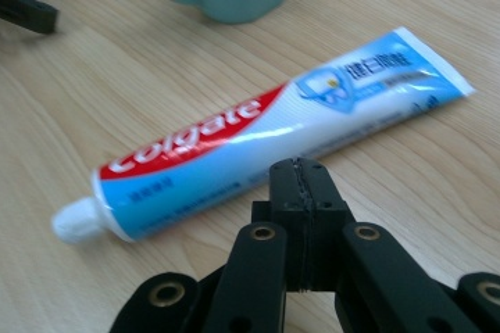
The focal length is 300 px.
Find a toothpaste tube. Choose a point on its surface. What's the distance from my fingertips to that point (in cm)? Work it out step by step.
Where the fingertips would meet: pixel (292, 183), depth ≈ 11.2 cm
Toothpaste tube: pixel (390, 79), depth ≈ 15.5 cm
Ahead = object depth − fingertip depth = 15.5 − 11.2 = 4.3 cm
Right of the fingertips ≈ 5.4 cm
Down from the fingertips ≈ -5.1 cm
Total distance = √(ahead² + right² + down²) = √(4.3² + 5.4² + (-5.1)²) = 8.6 cm
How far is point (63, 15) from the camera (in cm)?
24.8
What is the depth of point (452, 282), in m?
0.126
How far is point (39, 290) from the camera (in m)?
0.144
